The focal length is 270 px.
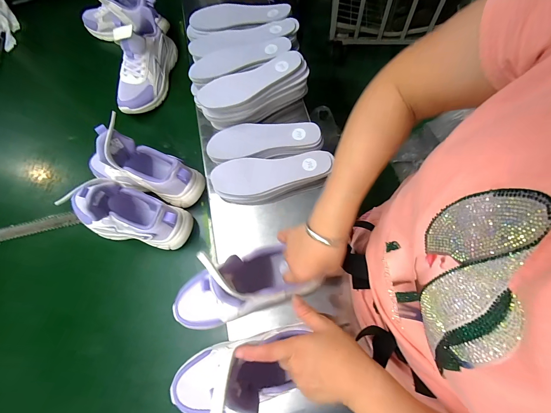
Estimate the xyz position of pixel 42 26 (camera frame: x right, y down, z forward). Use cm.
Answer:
(-72.4, -56.0, 84.3)

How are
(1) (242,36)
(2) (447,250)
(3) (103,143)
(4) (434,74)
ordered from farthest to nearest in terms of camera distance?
(1) (242,36) > (3) (103,143) > (4) (434,74) > (2) (447,250)

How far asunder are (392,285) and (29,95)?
3.725 ft

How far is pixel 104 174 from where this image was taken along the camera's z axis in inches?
21.39

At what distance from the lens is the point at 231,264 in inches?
14.28

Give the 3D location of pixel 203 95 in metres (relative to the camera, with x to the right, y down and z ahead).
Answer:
(-0.143, -0.222, 0.542)

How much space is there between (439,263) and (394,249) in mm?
77

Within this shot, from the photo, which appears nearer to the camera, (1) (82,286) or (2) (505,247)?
(2) (505,247)

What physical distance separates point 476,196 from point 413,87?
14.1cm

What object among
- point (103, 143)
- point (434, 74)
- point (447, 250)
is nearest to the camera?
point (447, 250)

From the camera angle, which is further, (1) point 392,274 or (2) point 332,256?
(2) point 332,256

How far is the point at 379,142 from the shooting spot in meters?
0.304

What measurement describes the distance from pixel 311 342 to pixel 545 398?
185mm

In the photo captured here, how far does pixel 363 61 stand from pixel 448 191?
1617mm

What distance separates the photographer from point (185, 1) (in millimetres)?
910

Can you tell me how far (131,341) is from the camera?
0.467m

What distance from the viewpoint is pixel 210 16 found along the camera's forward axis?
639 mm

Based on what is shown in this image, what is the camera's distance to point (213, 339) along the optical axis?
0.450m

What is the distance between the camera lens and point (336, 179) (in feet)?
1.034

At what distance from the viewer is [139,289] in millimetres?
499

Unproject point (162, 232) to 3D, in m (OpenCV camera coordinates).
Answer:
(-0.197, 0.045, 0.472)

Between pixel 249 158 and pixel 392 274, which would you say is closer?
pixel 392 274

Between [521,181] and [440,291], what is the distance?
0.303 ft
